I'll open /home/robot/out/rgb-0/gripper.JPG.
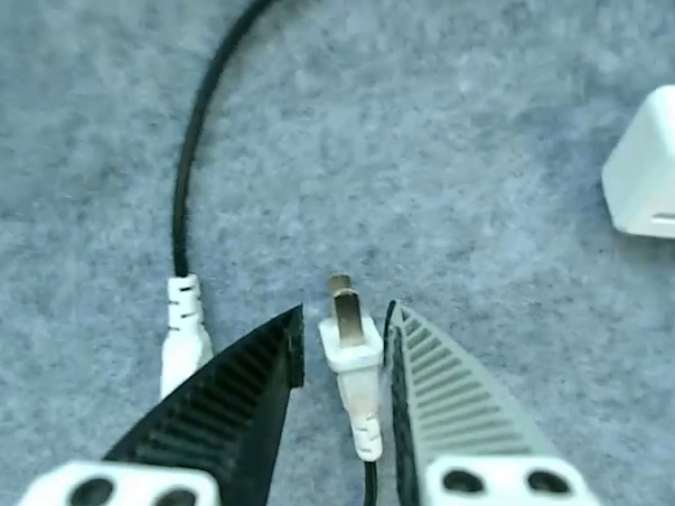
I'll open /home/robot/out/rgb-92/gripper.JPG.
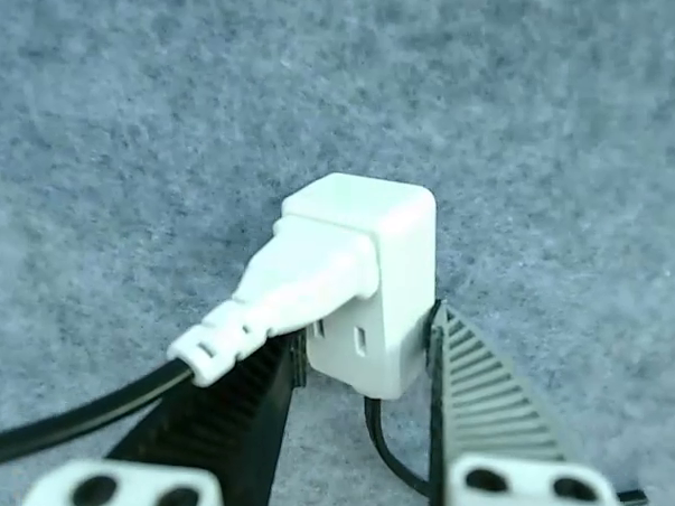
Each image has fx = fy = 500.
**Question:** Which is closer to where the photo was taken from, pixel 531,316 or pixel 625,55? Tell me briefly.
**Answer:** Closer: pixel 625,55

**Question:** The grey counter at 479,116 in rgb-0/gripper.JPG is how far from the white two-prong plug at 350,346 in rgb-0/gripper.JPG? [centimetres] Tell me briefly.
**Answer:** Straight line: 6.5 cm.

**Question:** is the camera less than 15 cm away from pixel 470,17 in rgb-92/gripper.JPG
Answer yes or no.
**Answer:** Yes

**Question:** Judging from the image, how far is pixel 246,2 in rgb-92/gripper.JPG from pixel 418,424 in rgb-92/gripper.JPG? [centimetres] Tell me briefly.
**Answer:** Roughly 11.3 cm.

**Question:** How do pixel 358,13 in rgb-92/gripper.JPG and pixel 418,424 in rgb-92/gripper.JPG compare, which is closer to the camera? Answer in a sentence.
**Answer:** It's pixel 358,13 in rgb-92/gripper.JPG.

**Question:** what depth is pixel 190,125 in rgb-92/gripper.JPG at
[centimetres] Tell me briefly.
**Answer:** Close to 10.7 cm.

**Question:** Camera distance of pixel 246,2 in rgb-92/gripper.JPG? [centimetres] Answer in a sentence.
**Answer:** The camera is 9.5 cm from pixel 246,2 in rgb-92/gripper.JPG.

